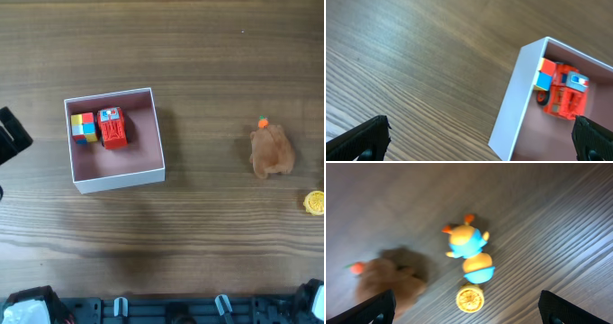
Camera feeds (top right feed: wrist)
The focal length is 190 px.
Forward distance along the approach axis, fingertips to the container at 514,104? about 16.7 centimetres
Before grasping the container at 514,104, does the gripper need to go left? no
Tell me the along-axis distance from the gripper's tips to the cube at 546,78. about 20.9 centimetres
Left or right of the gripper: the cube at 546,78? right
